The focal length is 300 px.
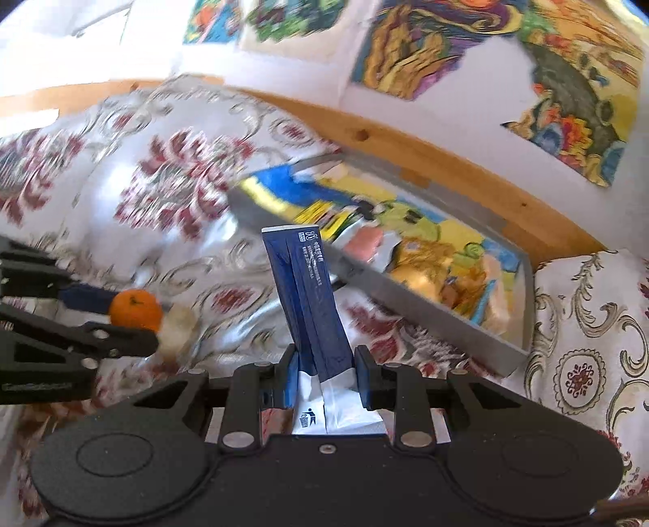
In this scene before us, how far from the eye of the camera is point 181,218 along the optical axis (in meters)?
0.31

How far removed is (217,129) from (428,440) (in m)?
0.43

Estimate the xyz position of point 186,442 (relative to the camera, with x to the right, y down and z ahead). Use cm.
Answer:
(-2.9, 3.4, 5.1)

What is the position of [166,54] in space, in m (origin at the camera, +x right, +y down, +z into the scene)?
(-0.490, -0.680, 0.627)

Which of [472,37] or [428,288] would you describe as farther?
[472,37]

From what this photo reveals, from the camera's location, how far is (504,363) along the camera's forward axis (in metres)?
0.23

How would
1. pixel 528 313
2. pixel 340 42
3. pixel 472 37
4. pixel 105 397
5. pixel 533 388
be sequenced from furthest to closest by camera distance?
pixel 340 42 → pixel 472 37 → pixel 528 313 → pixel 533 388 → pixel 105 397

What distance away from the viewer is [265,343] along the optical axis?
0.23m

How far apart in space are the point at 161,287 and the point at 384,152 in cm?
38.3

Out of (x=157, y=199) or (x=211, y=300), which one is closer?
(x=211, y=300)

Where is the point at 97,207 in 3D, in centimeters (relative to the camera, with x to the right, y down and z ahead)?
(-25.1, -7.8, 25.3)

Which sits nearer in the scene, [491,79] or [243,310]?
[243,310]

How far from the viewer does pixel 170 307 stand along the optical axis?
0.750ft

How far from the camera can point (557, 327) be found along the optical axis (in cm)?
26.3

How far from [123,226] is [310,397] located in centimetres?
28.9

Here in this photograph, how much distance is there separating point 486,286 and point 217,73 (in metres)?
0.74

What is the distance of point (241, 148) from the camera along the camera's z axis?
0.37 metres

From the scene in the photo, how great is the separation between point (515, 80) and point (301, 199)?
426mm

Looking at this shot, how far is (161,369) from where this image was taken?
0.709 feet

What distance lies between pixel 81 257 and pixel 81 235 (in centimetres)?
2.2

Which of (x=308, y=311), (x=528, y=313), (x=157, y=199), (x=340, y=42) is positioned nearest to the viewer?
(x=308, y=311)

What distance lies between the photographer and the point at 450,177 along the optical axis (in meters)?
0.43

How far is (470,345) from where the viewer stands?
9.35 inches
